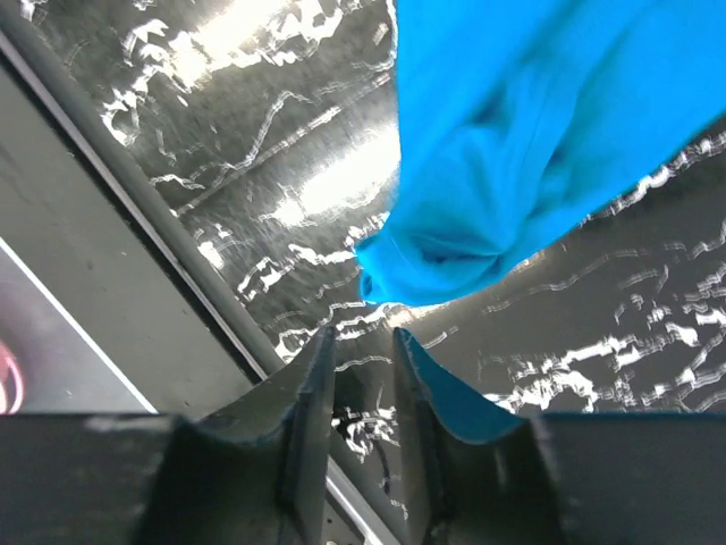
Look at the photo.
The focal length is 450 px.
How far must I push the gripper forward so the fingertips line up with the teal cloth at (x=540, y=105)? 13 centimeters
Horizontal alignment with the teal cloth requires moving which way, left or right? right
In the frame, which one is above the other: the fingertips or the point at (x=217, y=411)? the fingertips
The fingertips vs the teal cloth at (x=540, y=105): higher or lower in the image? lower
